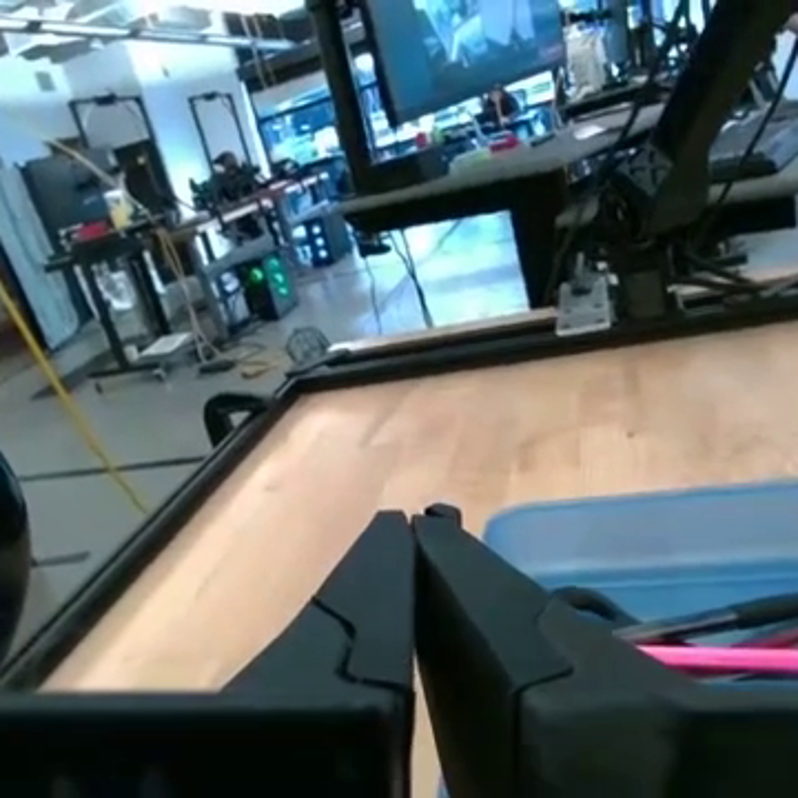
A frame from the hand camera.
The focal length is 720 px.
left or right for the thin pink pencil at (768, 663)
Right.
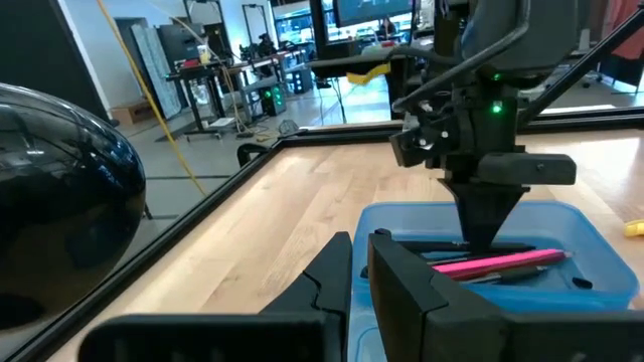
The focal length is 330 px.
left or right for the pink pen at (464, 270)
Right.
